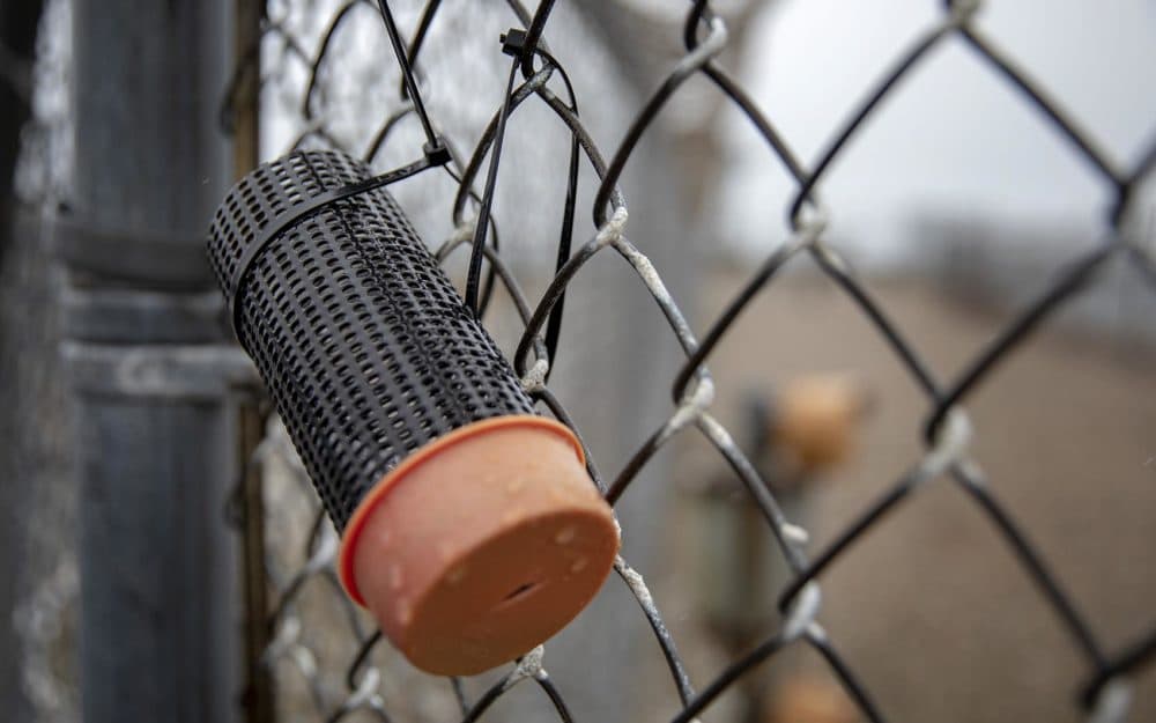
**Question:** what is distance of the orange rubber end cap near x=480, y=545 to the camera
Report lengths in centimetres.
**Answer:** Approx. 24.1 cm.

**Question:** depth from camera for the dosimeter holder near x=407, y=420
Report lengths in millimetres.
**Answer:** Approx. 263 mm.

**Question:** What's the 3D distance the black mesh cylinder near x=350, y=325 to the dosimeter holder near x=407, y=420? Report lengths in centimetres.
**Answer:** Approx. 2.8 cm.

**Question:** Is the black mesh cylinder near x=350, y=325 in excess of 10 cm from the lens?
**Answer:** Yes.

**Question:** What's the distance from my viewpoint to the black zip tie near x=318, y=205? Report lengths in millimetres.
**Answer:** Approx. 293 mm.

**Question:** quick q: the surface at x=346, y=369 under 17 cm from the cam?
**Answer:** No.

